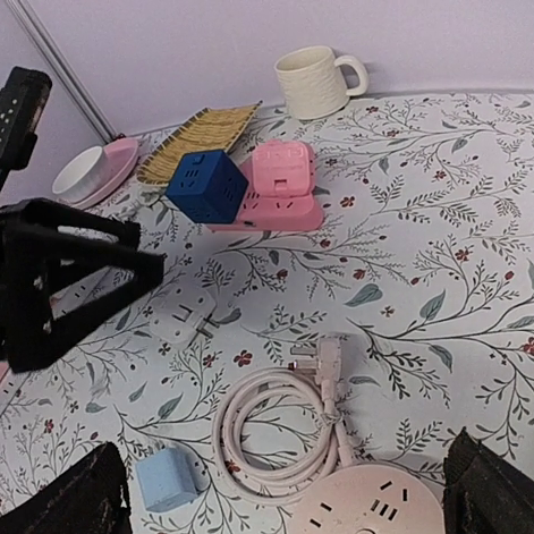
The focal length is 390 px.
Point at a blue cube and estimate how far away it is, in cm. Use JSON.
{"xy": [206, 187], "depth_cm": 37.1}
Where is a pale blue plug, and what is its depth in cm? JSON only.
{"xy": [163, 473], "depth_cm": 26.3}
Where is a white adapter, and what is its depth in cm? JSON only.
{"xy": [181, 311], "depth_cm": 40.0}
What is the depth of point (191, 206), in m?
0.399
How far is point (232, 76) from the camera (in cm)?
62.3
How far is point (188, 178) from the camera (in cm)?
38.7
